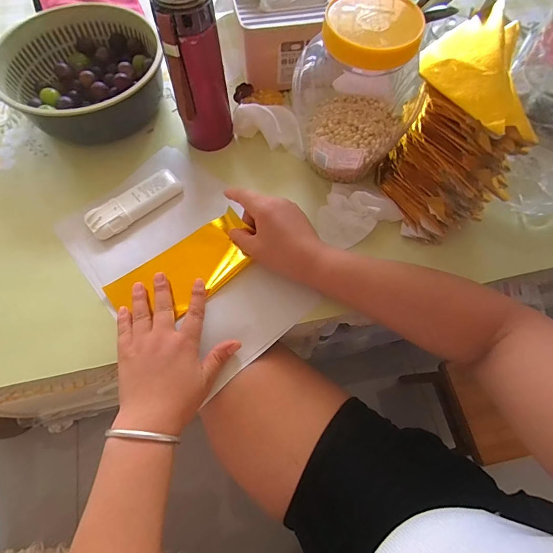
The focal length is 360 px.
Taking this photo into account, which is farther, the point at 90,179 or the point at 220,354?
the point at 90,179

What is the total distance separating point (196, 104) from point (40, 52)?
308mm

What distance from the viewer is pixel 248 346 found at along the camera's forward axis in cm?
40.3

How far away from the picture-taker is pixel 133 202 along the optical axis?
46.1cm

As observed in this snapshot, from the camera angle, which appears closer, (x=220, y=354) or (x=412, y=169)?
(x=220, y=354)

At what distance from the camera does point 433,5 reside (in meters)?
0.452

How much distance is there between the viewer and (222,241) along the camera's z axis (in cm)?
44.9

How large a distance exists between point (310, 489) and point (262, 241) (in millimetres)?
337

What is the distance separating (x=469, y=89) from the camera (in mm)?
336

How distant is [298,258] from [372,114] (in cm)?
23.7

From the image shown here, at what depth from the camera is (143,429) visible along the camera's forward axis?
12.51 inches

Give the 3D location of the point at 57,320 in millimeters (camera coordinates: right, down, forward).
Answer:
(-262, 52, 430)

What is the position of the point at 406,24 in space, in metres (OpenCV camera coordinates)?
(0.124, -0.242, 0.337)

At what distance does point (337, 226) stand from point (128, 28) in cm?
44.7

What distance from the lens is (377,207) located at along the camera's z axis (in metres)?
0.447

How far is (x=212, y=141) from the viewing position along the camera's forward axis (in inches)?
19.95

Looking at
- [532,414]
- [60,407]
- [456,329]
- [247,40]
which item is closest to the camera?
[532,414]

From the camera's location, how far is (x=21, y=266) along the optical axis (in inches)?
17.67

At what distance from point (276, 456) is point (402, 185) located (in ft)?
1.190

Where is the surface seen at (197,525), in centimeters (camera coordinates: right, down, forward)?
(-17.9, 56.7, 81.8)

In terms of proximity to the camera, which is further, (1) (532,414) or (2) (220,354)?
(2) (220,354)

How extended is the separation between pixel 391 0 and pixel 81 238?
0.432m

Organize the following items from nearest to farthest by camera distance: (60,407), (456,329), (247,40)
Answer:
(456,329) < (247,40) < (60,407)
